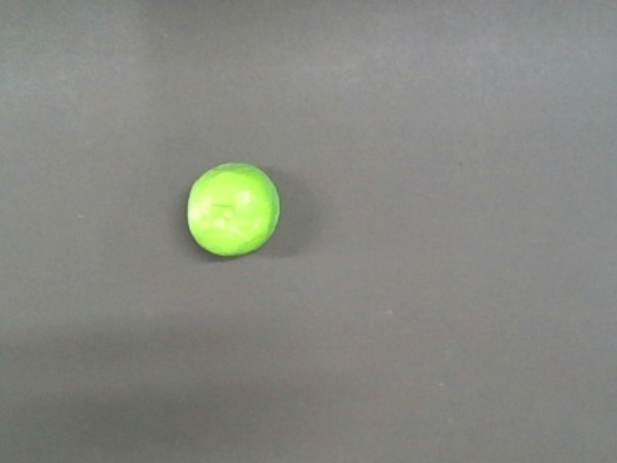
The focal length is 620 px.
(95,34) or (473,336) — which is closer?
(95,34)

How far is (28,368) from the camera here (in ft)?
1.88

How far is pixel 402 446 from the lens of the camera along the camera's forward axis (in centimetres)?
58.8

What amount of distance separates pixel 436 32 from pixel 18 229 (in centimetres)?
40.4

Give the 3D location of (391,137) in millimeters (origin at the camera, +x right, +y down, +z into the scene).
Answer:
(71, -81, 551)

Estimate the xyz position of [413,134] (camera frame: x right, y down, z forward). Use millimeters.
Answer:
(91, -84, 551)

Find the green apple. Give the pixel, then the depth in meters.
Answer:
(233, 211), 0.485 meters

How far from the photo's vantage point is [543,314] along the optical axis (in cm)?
57.3

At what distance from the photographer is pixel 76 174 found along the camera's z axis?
55.0 centimetres

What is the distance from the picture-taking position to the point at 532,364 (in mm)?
579

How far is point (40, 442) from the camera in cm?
58.2

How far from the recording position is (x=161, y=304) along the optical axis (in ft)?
1.86

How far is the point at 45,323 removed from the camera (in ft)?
1.86

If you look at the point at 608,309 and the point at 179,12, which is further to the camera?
the point at 608,309

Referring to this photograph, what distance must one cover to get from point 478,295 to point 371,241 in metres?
0.11

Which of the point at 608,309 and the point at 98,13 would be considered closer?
the point at 98,13

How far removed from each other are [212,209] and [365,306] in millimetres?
175
